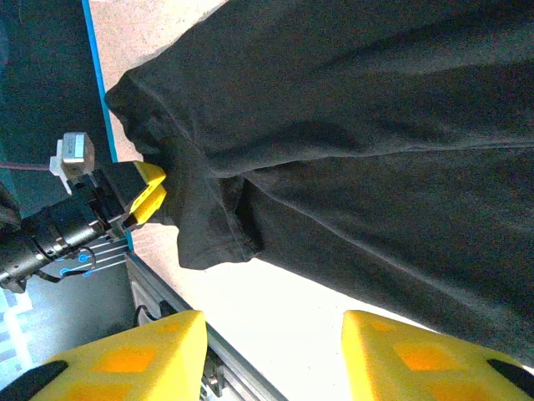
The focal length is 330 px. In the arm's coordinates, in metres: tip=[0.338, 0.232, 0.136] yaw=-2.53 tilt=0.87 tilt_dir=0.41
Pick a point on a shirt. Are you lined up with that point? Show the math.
Shirt: at (351, 125)
Where the gripper would land if lowered vertically: (453, 222)
Offset right in the image ≈ -0.065 m
Offset up in the image ≈ 0.046 m
Image right, in the arm's axes = (cos(yaw), sin(yaw)) = (cos(-2.53), sin(-2.53)) = (-0.819, -0.574)
Image up, in the arm's axes = (-sin(yaw), cos(yaw)) = (0.574, -0.819)
Move = offset right × image right + offset up × image up = -0.065 × (-0.819, -0.574) + 0.046 × (0.574, -0.819) = (0.080, 0.000) m
Goal = tip + move = (0.338, 0.232) + (0.080, 0.000) = (0.418, 0.232) m
Length of the move = √(0.080² + 0.000²) = 0.080 m
Lined up (within 0.02 m)? 0.080 ≥ 0.02, so no
